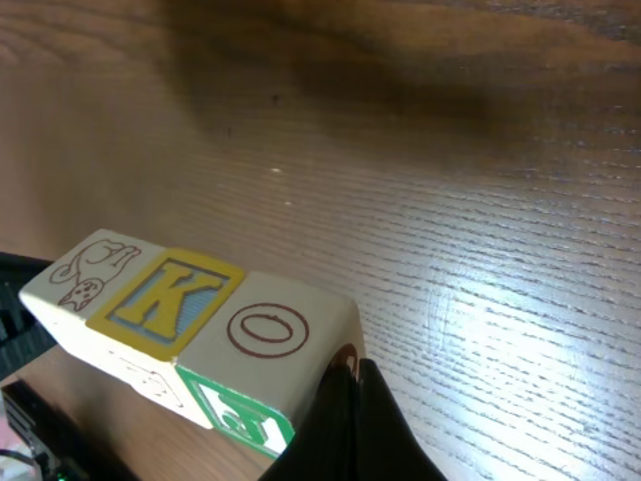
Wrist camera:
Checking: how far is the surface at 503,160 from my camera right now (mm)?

151 mm.

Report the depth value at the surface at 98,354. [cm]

11.8 cm.

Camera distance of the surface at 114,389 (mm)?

401 mm.

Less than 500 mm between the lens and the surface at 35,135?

Yes.

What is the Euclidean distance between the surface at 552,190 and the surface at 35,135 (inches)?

15.8 in.

